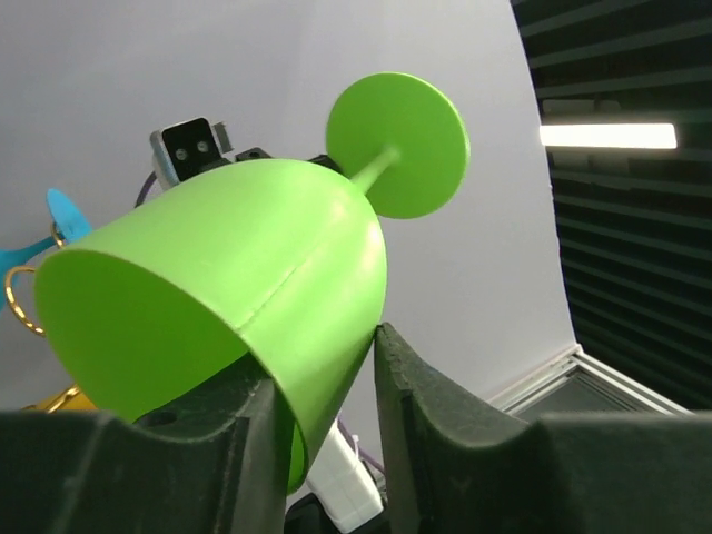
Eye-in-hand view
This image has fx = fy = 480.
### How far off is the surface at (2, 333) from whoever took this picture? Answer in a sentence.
The distance between the camera and the surface at (2, 333) comes out to 62.3 cm.

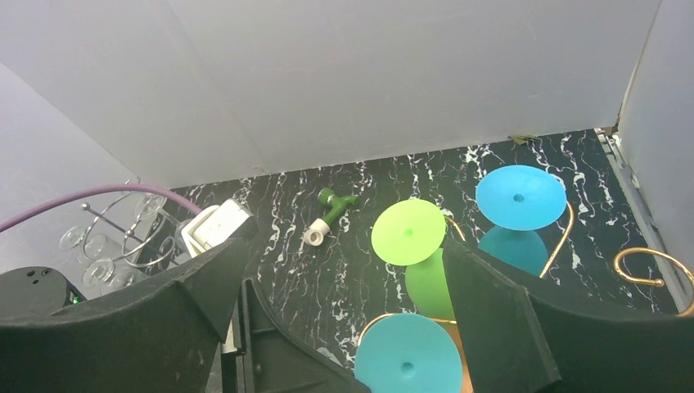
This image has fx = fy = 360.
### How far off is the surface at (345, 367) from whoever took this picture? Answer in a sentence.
The distance between the camera and the surface at (345, 367) comes out to 60.8 cm.

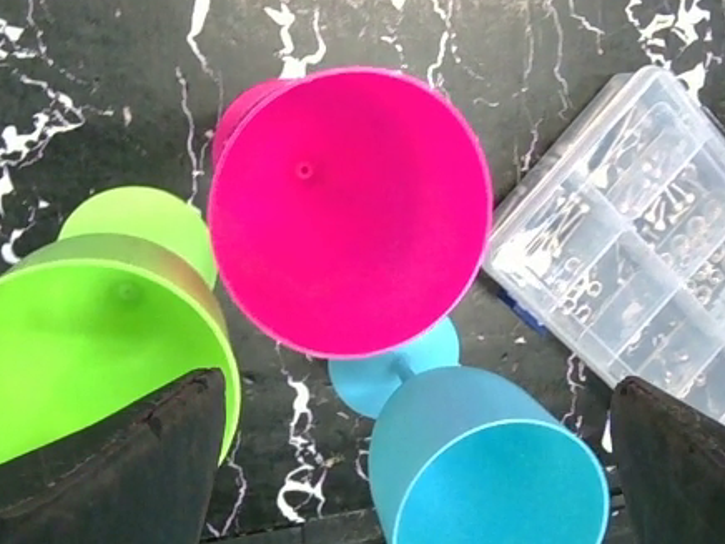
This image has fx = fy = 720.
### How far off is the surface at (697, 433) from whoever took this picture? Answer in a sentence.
The distance between the camera and the surface at (697, 433) comes out to 10.1 cm.

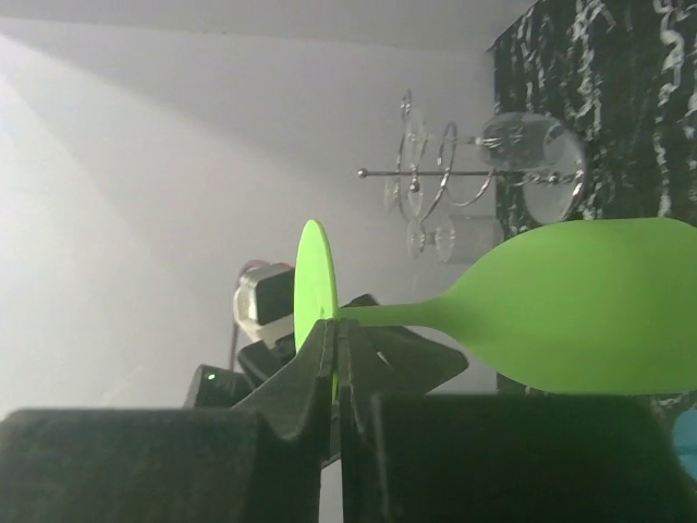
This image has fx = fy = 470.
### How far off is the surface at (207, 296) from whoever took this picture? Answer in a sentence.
The distance between the camera and the surface at (207, 296) comes out to 87.0 cm.

